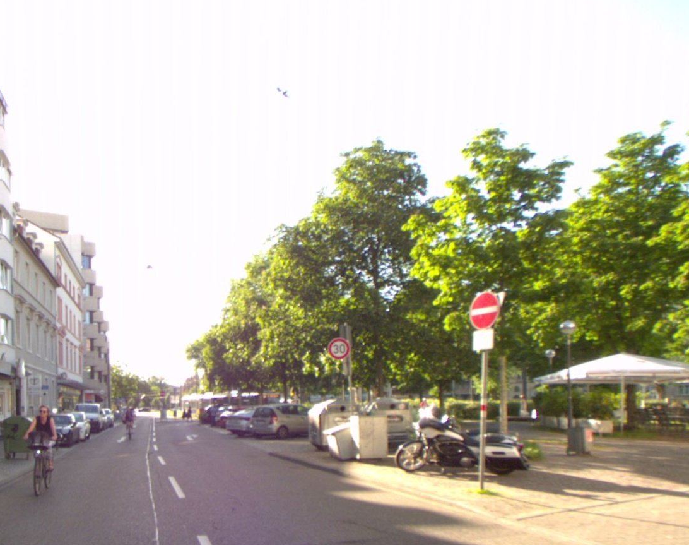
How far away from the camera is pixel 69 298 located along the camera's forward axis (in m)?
49.9

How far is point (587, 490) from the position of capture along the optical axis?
10.5 metres

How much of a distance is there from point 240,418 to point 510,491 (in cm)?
1825

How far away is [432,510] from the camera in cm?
850

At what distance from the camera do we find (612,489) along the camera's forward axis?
1073 centimetres

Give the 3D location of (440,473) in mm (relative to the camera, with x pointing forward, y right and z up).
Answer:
(11841, 1860, -3989)

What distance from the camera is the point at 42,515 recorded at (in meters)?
7.76

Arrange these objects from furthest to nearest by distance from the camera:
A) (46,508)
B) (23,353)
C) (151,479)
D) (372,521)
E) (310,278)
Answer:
1. (23,353)
2. (310,278)
3. (151,479)
4. (46,508)
5. (372,521)

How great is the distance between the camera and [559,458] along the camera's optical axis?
1419cm

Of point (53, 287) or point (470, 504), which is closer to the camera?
point (470, 504)

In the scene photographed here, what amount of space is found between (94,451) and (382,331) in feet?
38.2

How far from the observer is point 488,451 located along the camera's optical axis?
11.5 metres

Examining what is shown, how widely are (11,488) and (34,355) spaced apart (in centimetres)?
2624

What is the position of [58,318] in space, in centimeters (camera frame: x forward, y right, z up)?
(4357, -2318, -302)

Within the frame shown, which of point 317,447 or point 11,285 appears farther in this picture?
point 11,285

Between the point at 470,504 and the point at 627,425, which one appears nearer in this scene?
the point at 470,504

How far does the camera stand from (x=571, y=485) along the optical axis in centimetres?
1097

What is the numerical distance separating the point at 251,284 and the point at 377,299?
18.6 m

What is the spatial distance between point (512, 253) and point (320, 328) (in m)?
8.78

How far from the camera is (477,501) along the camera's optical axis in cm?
914

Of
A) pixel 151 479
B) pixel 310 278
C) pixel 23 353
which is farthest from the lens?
pixel 23 353

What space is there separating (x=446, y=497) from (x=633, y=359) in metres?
15.9

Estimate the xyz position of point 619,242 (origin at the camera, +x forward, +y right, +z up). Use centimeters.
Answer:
(2622, 969, 71)
